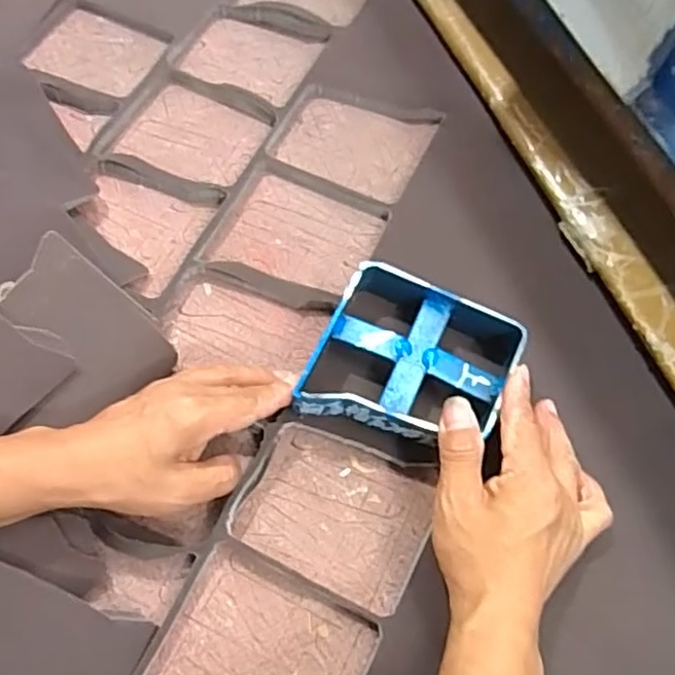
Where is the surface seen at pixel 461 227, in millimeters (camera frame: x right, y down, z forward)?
(93, -82, 521)

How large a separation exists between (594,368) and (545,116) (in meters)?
0.193

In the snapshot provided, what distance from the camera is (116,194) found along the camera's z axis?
501mm

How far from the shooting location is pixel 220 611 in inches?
14.74

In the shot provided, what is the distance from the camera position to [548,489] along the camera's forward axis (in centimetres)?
35.2

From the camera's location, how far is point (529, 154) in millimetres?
515

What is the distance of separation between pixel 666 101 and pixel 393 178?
0.189 m

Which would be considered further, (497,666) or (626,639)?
(626,639)

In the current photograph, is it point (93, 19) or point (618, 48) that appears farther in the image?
point (93, 19)

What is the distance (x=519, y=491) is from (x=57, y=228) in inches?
13.39

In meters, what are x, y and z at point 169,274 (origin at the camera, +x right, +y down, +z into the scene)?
(-0.123, -0.045, 0.476)

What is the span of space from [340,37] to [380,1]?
5.5 cm

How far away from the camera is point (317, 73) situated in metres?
0.571

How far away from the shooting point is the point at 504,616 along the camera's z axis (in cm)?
32.0

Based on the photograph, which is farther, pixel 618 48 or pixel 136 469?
pixel 618 48

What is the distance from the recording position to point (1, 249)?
427 mm

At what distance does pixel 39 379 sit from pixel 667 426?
0.401 m

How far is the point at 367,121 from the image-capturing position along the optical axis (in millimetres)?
557

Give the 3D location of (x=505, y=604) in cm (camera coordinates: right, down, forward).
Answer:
(8.2, 13.1, 32.3)

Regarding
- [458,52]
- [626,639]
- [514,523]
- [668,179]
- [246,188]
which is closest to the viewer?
[514,523]

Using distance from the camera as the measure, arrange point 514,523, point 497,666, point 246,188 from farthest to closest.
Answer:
point 246,188 → point 514,523 → point 497,666

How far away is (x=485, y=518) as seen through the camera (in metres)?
0.345

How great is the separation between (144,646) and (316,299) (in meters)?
0.248
